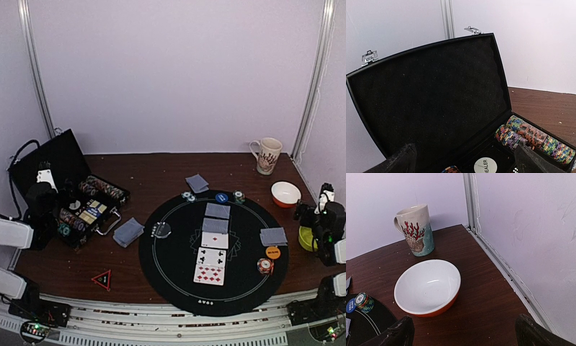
### What depth does the camera see the spot at 463,42 at?
A) 1.9 inches
B) 4.0 inches
C) 8.6 inches
D) 0.9 inches
C) 8.6 inches

### Where along the depth axis is the black case at 428,97, counting from the camera?
A) 7.4 inches
B) 11.7 inches
A) 7.4 inches

### Is the white dealer button at 485,166 at a shallower depth than the spot at 495,106?
A) No
B) Yes
B) Yes

### Which one's further back, the spot at 363,118 or the spot at 389,47?
A) the spot at 389,47
B) the spot at 363,118
A) the spot at 389,47

### distance camera the spot at 391,63
A) 10.8 inches
B) 1.7 inches
C) 3.2 inches
D) 5.8 inches
D) 5.8 inches

